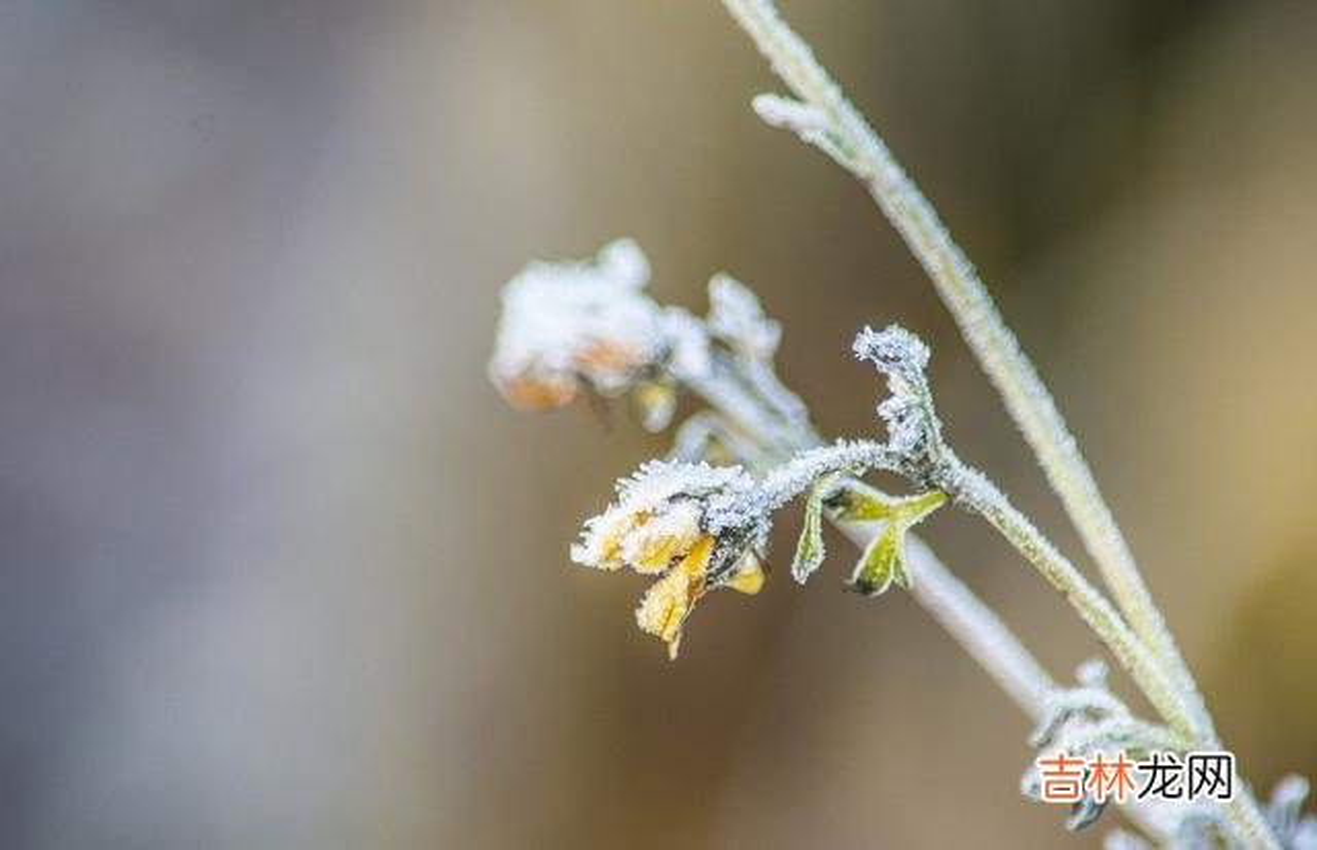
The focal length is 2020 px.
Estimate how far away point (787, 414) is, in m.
0.186
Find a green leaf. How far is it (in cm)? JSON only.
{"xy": [881, 505], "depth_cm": 15.7}
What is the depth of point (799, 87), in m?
0.159
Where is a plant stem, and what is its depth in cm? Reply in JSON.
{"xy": [1066, 585], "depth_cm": 15.0}
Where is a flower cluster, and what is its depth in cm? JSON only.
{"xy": [680, 538], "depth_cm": 15.1}
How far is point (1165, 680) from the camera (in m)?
0.152
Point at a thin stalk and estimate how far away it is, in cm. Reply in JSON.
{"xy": [927, 575], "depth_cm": 17.5}
